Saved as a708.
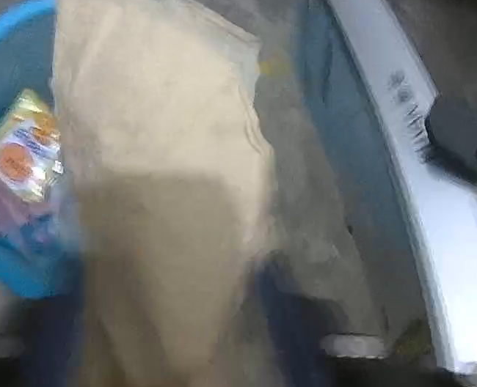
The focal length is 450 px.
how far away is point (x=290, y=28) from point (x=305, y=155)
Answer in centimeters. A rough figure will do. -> 25 centimetres
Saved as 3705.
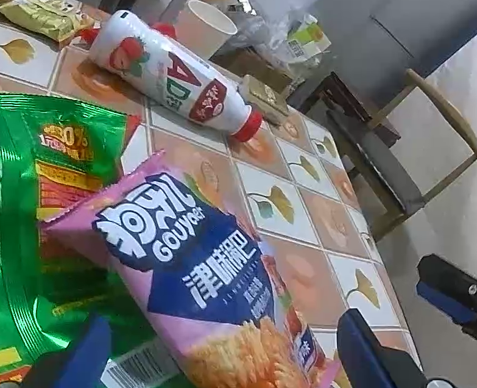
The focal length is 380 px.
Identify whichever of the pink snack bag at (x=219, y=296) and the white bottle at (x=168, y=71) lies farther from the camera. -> The white bottle
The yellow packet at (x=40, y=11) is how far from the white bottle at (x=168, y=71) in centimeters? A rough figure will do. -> 17 centimetres
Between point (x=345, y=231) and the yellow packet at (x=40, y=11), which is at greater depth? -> Point (x=345, y=231)
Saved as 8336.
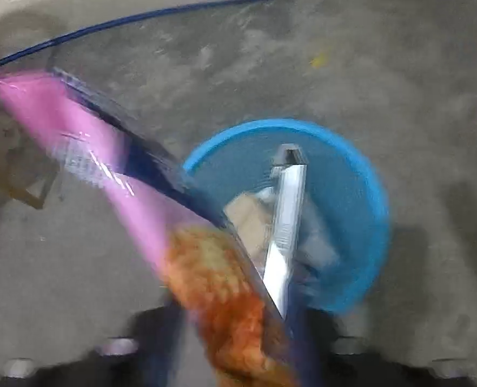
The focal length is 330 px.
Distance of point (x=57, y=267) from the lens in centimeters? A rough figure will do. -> 63 centimetres
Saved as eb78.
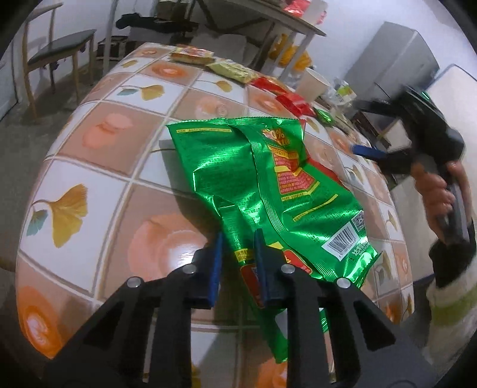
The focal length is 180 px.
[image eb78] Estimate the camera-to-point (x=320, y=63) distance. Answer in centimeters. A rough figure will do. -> 164 centimetres
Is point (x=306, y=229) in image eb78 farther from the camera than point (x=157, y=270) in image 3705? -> No
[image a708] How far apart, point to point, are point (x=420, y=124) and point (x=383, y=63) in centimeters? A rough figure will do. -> 3 centimetres
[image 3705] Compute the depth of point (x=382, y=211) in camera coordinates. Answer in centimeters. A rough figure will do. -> 176 centimetres
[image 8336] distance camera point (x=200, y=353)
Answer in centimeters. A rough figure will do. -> 52 centimetres
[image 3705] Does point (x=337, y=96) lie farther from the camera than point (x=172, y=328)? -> Yes
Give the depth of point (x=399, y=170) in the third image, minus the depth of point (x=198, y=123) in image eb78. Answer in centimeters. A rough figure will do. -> 42 centimetres
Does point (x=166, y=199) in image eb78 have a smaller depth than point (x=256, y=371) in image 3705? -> Yes
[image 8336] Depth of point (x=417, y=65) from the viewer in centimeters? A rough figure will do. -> 66 centimetres
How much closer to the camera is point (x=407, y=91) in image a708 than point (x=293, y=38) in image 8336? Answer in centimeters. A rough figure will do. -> 59 centimetres
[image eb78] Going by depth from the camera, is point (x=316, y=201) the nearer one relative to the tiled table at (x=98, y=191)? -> No
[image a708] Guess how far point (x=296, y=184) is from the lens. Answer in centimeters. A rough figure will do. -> 80 centimetres
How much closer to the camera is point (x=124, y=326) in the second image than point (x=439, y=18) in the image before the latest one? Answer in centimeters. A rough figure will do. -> 52 centimetres
